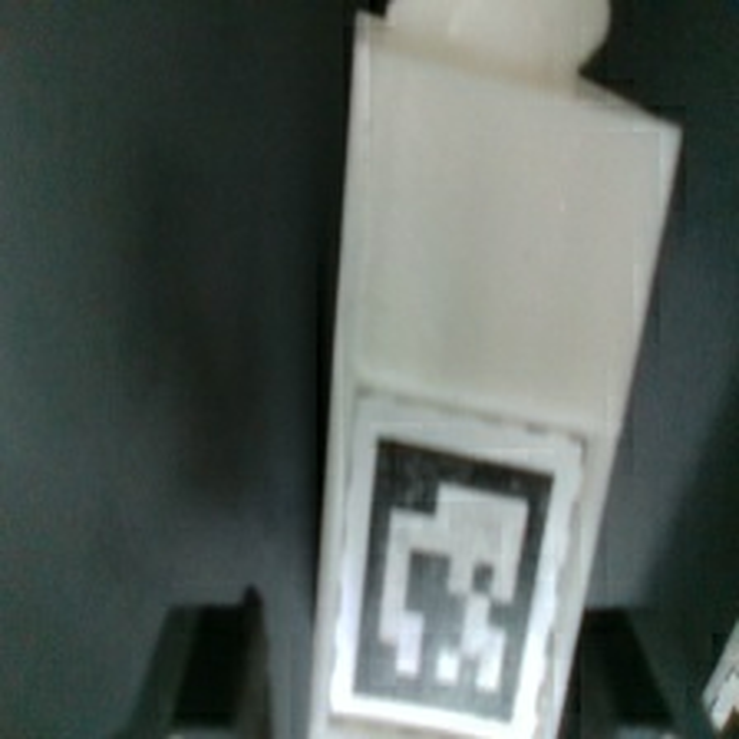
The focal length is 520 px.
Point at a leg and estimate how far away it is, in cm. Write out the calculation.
Position in the image: (480, 364)
Edges: (336, 361), (629, 381)
Size in the image = sqrt((629 - 336)**2 + (381 - 361)**2) = 294 px
True size ~ 3.0 cm
Distance from the camera = focal length * true size / size in the image = 520 * 3.0 / 294 = 5.3 cm
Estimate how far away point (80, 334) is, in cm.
8.3
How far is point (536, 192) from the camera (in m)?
0.05
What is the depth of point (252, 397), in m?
0.09
